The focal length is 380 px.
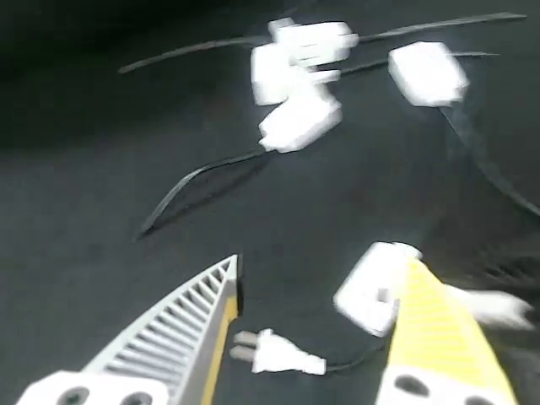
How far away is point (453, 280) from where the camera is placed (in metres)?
0.227

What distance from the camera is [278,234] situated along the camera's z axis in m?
0.258

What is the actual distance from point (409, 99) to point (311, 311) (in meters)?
0.169

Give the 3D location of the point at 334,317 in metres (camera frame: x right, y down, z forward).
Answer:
(0.044, 0.072, 0.230)

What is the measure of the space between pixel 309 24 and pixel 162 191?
0.624ft

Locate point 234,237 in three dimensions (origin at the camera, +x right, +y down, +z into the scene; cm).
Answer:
(-1.8, 2.7, 26.2)

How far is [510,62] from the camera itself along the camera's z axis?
27.9 centimetres

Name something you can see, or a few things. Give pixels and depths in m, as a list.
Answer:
- loose plug (278,355): 0.224 m

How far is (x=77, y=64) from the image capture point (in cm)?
36.6

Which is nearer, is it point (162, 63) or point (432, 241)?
point (432, 241)

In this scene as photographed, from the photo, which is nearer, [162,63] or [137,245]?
[137,245]

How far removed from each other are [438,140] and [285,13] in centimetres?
17.7

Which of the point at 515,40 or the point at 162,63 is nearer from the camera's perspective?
the point at 515,40

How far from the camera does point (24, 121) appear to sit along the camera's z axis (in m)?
0.348

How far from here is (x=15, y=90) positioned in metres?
0.368

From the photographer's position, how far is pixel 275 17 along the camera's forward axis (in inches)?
13.50

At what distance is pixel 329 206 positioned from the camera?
0.260 meters

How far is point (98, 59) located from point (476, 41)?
1.066ft
